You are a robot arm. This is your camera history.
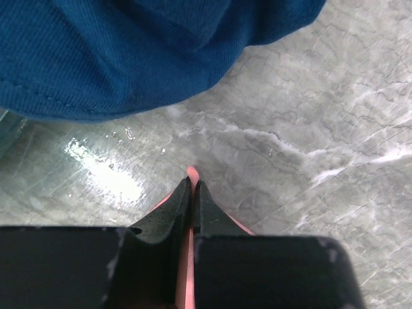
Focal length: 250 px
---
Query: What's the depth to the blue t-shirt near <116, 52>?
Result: 5.9 cm
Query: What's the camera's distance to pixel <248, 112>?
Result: 14.8 cm
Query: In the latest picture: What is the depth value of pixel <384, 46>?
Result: 14.4 cm
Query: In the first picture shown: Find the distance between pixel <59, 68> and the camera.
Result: 5.7 cm
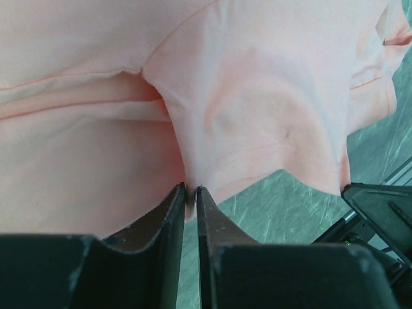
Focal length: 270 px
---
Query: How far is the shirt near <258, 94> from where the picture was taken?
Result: 17.1 cm
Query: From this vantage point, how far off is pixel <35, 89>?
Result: 11.5 cm
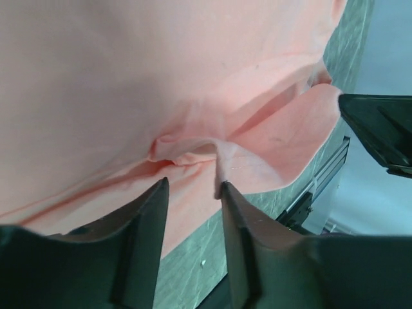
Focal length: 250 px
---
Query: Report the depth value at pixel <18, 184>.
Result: 12.6 cm
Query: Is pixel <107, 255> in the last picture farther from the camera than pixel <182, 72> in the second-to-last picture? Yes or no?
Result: no
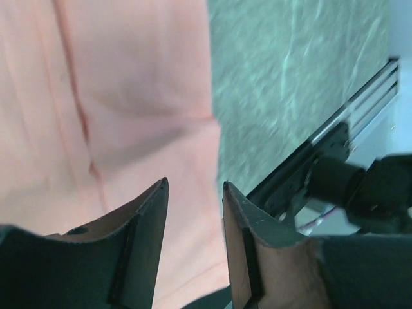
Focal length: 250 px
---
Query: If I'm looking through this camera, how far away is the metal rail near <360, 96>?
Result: 40.4 cm
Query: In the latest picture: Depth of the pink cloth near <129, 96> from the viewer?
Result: 18.4 cm
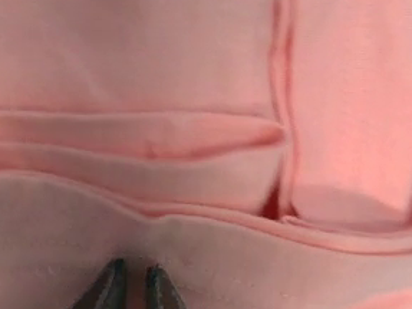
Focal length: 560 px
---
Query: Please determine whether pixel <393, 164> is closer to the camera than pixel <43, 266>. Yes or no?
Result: no
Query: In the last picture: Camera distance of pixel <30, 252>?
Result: 13.5 cm
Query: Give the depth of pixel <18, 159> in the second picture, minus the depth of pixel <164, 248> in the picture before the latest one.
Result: -12.0 cm
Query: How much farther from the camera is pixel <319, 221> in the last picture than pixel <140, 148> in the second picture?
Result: 2.4 cm
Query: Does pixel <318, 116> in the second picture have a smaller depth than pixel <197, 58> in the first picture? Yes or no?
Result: no
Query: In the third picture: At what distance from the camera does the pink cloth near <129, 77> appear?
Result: 14.4 cm
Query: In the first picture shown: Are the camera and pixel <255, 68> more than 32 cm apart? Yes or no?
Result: no
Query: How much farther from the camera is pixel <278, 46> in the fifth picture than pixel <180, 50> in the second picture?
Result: 2.1 cm
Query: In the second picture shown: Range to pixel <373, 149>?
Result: 34.4 cm
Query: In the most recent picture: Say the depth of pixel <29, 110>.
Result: 13.1 cm
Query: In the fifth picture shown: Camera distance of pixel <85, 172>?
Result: 13.8 cm
